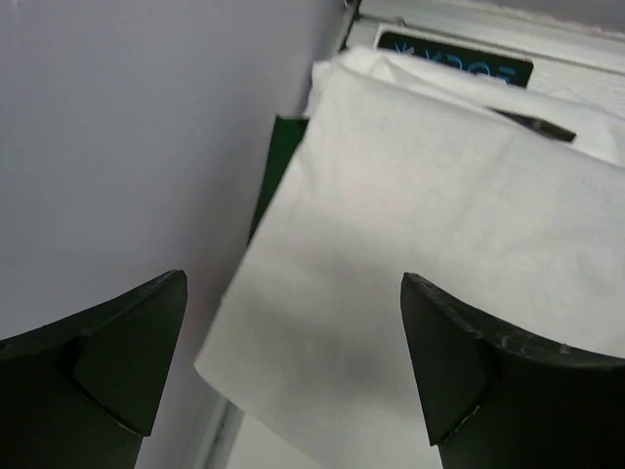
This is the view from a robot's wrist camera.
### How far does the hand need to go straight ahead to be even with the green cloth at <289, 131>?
around 16.2 centimeters

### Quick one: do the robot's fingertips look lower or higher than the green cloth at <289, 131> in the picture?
lower

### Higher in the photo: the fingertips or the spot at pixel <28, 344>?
the fingertips

